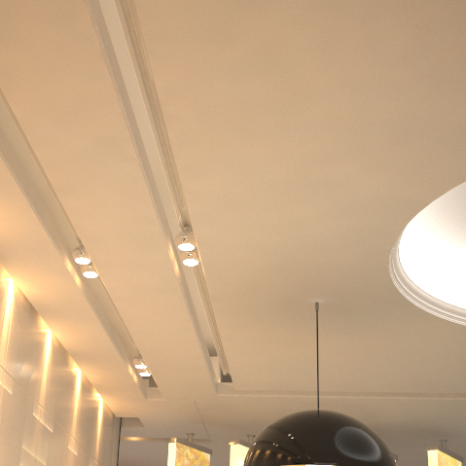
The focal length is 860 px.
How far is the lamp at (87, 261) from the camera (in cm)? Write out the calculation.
Endpoints: (77, 246), (96, 278)
True size ≈ 18.5 cm
Size in pixels = √((96 - 77)² + (278 - 246)²) = 37 px
Depth = focal length × true size / size in pixels = 860 × 18.5 / 37 = 430.0 cm
